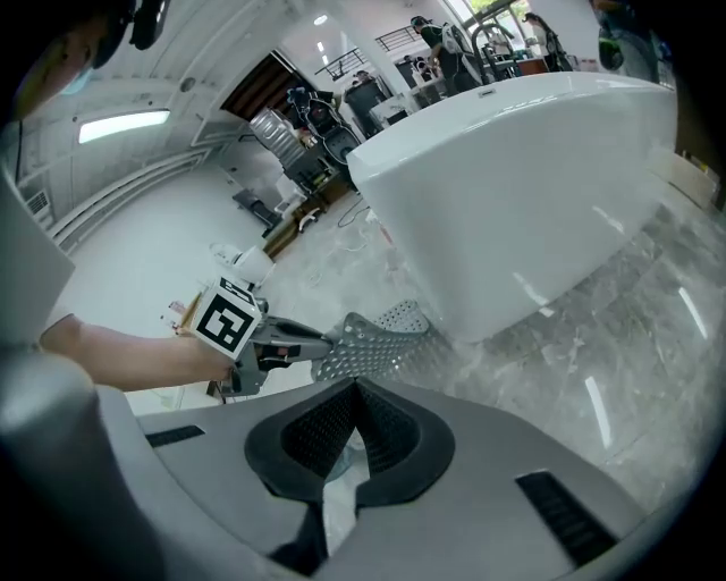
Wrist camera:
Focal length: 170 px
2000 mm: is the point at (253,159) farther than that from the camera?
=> Yep.
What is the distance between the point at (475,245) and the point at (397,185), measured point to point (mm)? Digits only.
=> 158
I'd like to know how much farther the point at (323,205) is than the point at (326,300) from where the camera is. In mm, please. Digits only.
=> 1484
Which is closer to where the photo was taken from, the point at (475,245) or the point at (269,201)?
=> point at (475,245)
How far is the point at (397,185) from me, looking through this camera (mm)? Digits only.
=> 182
